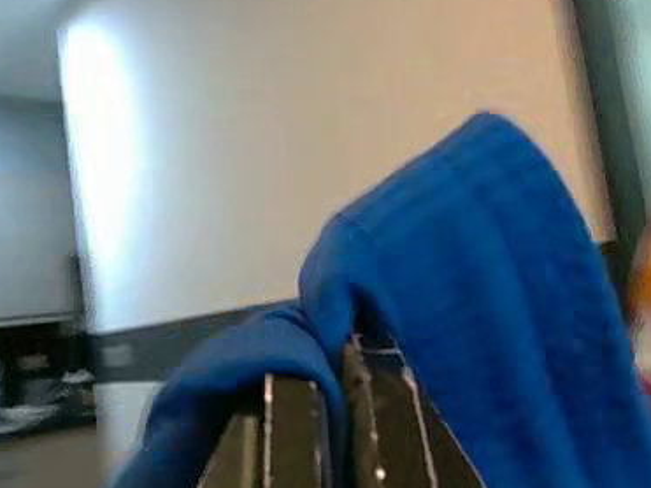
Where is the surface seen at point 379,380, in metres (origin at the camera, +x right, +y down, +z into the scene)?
(0.006, 0.016, 0.086)

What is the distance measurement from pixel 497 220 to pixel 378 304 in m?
0.03

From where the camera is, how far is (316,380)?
0.09m

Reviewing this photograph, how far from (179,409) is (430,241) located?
0.04 m

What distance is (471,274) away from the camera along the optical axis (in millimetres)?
111

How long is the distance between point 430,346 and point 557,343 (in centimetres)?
2.2

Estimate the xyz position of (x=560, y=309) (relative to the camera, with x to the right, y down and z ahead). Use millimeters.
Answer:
(37, 10, 116)

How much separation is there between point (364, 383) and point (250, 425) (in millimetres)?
15

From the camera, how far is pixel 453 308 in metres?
0.11

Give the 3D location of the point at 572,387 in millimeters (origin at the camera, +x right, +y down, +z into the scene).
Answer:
(38, 22, 115)

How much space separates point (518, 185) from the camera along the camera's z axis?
0.12 m

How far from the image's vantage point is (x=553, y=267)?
11.7 cm

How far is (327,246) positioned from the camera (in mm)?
111

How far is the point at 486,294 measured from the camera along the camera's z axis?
11.1 centimetres

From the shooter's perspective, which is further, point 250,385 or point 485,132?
point 485,132

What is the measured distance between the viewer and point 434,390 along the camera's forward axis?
0.353 ft

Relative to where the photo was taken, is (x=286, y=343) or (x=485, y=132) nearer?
(x=286, y=343)

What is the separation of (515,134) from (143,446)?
0.08m

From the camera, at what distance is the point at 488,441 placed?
0.355ft

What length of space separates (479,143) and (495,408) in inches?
1.73
